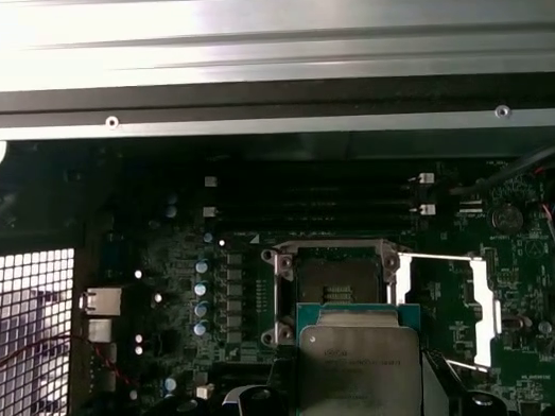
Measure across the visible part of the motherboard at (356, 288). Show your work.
Actual size: about 28.2 cm
Edge pixels: (132, 288), (553, 288)
Apparent size = 553 - 132 = 421 px
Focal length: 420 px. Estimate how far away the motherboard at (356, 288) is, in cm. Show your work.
Depth = focal length * actual size / apparent size = 420 * 28.2 / 421 = 28.1 cm
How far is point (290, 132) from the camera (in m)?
0.15
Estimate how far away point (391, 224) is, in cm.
28.4
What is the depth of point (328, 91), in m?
0.15
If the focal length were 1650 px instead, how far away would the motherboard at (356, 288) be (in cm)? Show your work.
Depth = focal length * actual size / apparent size = 1650 * 28.2 / 421 = 110.5 cm
